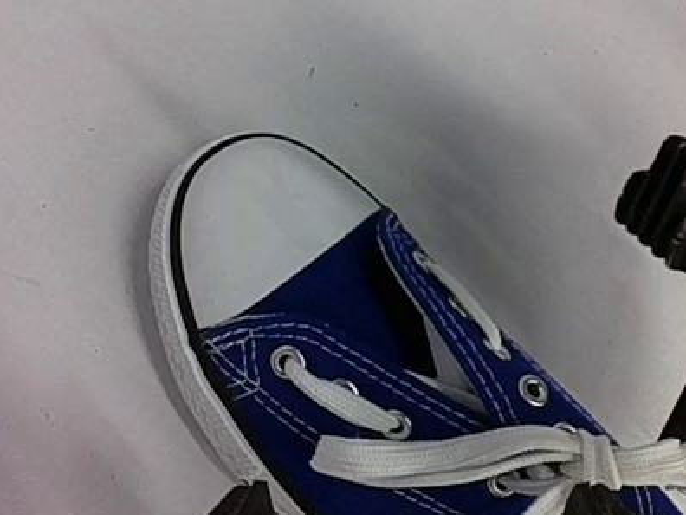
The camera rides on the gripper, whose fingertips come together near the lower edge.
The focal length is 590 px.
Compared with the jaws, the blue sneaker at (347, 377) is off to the left.
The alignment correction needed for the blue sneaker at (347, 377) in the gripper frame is 0.9 inches left and 0.8 inches down.
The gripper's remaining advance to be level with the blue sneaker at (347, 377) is 2.3 inches.
